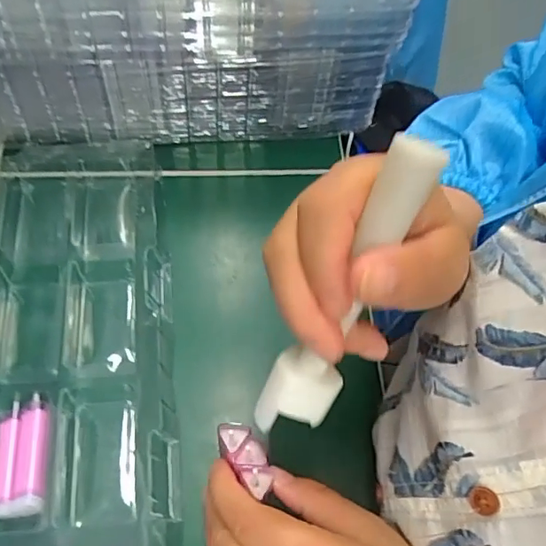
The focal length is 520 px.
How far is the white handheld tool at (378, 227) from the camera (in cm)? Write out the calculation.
Edges: (414, 138), (265, 436)
Physical size parallel to the image plane ≈ 13.1 cm
Size in pixels = √((414 - 265)² + (436 - 138)²) = 333 px
Distance from the camera = focal length × physical size / size in pixels = 520 × 13.1 / 333 = 20.5 cm
